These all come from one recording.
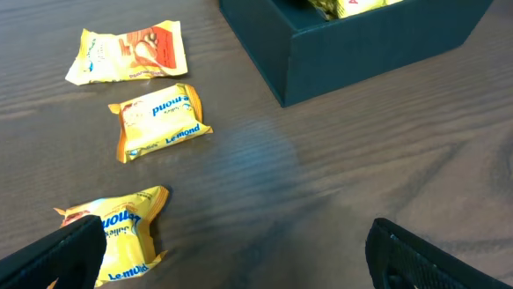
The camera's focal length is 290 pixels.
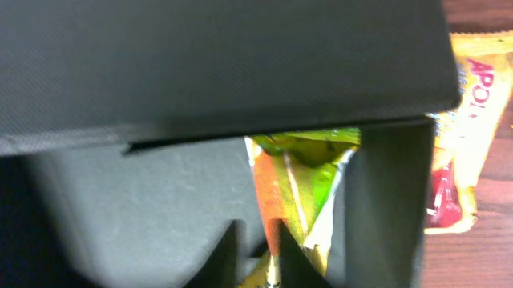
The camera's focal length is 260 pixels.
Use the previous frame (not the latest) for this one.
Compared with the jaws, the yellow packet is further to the left in the image.
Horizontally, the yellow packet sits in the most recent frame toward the right.
